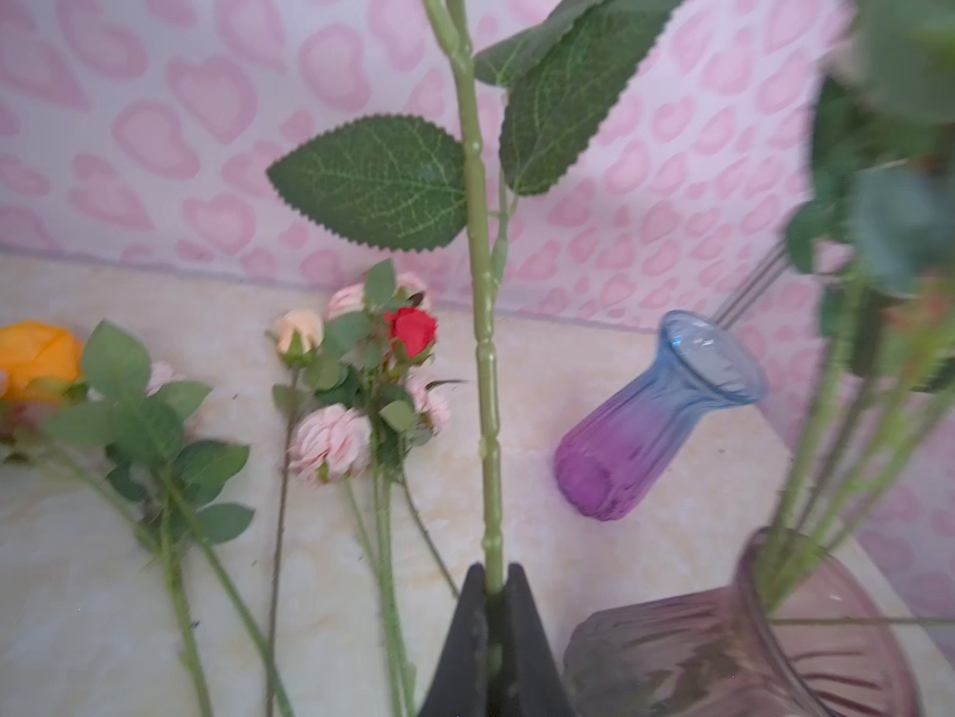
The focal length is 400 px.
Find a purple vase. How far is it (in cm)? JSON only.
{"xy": [613, 454], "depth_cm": 40.6}
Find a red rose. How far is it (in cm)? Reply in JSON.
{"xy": [410, 324], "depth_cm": 42.1}
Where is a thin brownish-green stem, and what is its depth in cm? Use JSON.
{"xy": [168, 554], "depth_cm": 28.8}
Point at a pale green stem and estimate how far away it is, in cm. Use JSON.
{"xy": [450, 25], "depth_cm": 7.7}
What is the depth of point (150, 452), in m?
0.313
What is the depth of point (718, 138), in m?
0.574
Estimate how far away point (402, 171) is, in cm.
8.6
